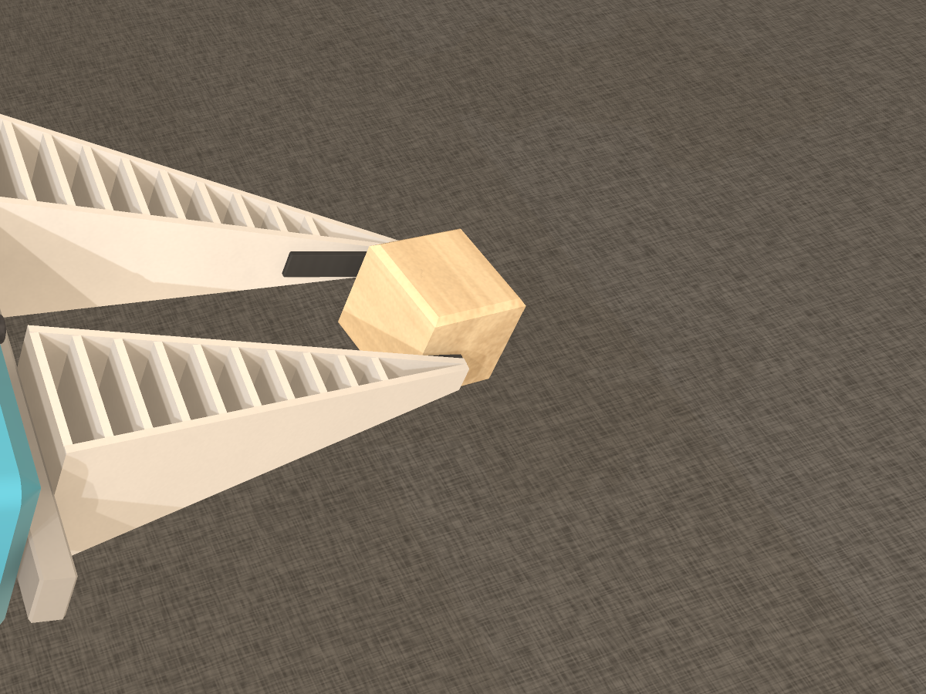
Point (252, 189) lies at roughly 5 ft from the camera.
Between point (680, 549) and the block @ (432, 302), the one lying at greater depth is point (680, 549).
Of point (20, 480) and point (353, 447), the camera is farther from point (353, 447).
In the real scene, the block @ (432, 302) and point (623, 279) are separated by 4 ft, point to point.
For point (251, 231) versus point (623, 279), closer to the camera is point (251, 231).
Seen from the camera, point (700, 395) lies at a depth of 5 ft.
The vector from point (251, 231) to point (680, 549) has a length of 3 ft.
